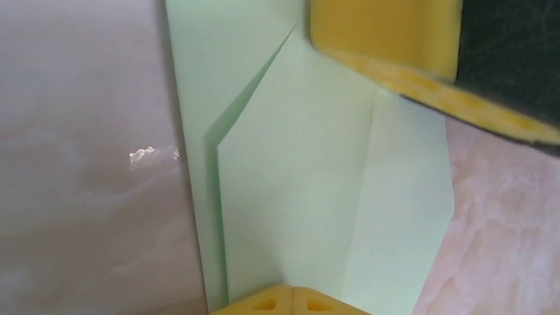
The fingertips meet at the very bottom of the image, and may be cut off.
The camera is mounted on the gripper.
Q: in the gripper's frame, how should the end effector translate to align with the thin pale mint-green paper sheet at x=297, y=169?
right 0.001 meters, up 0.032 meters
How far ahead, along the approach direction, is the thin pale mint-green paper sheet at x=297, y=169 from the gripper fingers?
0.017 meters
